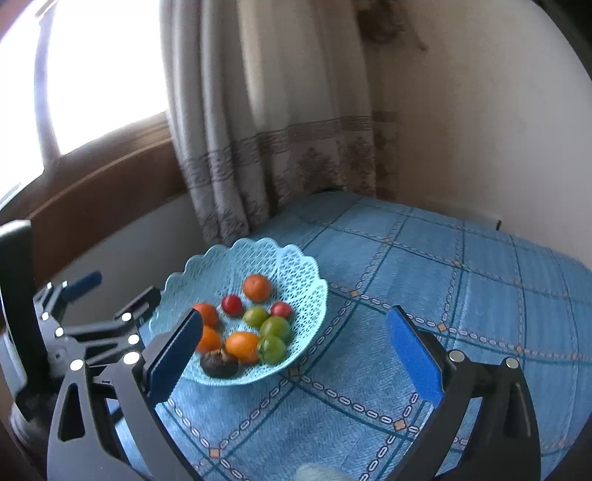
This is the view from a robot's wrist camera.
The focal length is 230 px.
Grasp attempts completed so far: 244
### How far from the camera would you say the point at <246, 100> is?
About 0.336 meters

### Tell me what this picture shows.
It shows black gripper parts in front of a table by a curtained window, where a light blue bowl holds orange, red, green and dark produce.

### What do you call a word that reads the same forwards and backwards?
A word that reads the same in both directions is called a palindrome.

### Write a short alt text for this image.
A scalloped pale blue bowl of mixed produce on a blue tablecloth, with black gripper parts in the foreground.

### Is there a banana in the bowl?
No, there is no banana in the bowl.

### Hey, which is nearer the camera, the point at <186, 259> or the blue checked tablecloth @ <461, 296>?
The blue checked tablecloth @ <461, 296>

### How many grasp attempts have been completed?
244 grasp attempts

